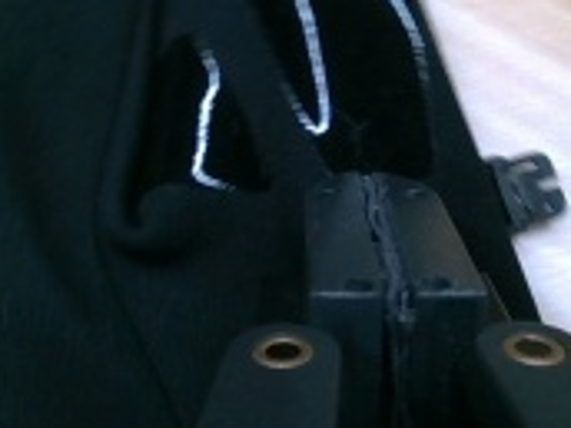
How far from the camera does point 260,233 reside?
10.1cm

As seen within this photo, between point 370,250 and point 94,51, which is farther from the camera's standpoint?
point 94,51

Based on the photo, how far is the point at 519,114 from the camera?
12.6cm

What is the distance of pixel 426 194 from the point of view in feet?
0.31

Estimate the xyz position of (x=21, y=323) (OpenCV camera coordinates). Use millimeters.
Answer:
(-34, 14, 95)

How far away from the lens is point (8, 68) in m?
0.11

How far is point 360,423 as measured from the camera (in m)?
0.08

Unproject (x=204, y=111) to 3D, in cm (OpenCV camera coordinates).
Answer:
(-1.2, -1.5, 10.8)

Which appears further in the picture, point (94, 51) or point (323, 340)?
point (94, 51)

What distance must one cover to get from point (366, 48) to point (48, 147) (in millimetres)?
51

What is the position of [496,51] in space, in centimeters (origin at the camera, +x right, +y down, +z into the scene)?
(3.8, -3.0, 12.9)

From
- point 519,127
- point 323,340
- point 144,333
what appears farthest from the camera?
point 519,127

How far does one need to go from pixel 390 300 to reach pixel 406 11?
0.198 feet

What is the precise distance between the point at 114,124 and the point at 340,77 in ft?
0.11

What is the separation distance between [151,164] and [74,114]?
1.5 cm

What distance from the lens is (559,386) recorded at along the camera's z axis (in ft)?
0.21

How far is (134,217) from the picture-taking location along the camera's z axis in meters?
0.10

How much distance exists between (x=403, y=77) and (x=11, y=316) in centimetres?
6.6

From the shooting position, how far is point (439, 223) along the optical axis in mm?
86

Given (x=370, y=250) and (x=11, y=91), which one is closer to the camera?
(x=370, y=250)

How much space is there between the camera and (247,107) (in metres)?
0.11

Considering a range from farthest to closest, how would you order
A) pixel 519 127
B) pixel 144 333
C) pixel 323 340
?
pixel 519 127, pixel 144 333, pixel 323 340

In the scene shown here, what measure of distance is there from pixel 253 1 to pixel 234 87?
1.7 centimetres
